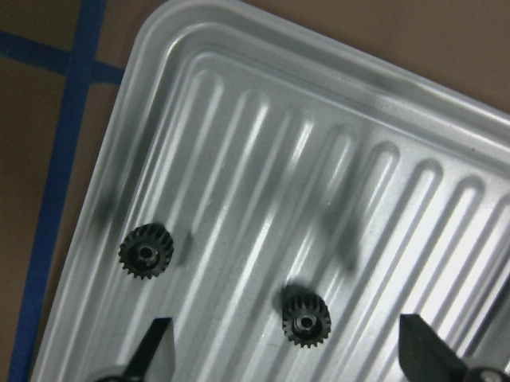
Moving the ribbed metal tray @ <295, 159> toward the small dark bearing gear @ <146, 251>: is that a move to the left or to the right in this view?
left
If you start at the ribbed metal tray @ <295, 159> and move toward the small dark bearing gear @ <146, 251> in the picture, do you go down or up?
down
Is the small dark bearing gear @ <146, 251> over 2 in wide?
no
